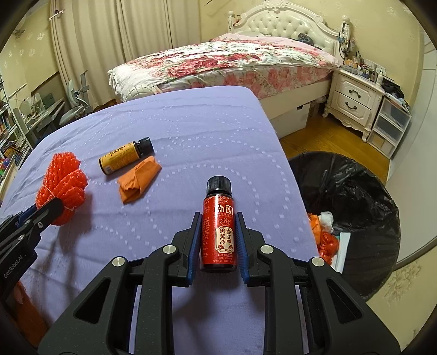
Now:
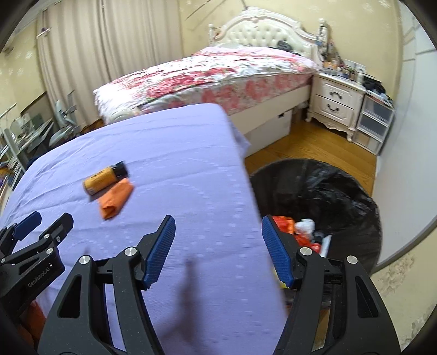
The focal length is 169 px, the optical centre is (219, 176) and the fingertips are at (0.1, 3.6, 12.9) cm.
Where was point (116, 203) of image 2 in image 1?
[140, 184]
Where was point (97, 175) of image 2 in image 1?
[117, 152]
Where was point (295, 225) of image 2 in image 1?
[318, 218]
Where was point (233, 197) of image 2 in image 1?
[281, 185]
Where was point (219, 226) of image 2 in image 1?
[268, 217]
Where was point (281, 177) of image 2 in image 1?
[309, 169]
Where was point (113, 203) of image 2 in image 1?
[136, 184]
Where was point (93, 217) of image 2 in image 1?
[110, 200]
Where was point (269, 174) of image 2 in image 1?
[298, 165]
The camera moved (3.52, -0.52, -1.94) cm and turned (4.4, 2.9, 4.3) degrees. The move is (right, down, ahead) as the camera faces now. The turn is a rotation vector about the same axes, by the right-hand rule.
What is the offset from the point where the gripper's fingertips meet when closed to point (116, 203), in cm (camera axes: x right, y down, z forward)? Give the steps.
Same point in image 1: (140, 184)
Lens distortion: too large to triangulate
Depth ≈ 16.8 cm
Right of the camera ≈ -11.8 cm
Down from the camera ≈ 3.1 cm
From the fingertips = (right, down, depth) − fingertips = (-11.8, 3.1, 16.8) − (0.1, 3.6, 12.9) = (-11.9, -0.5, 3.9) cm
Between the fingers? no
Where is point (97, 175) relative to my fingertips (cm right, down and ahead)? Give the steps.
Same point in image 1: (117, 152)
Lens distortion: too large to triangulate
Depth ≈ 19.0 cm
Right of the camera ≈ -16.8 cm
Down from the camera ≈ -0.1 cm
From the fingertips = (right, down, depth) − fingertips = (-16.8, -0.1, 19.0) − (0.1, 3.6, 12.9) = (-16.9, -3.7, 6.1) cm
Between the fingers? no
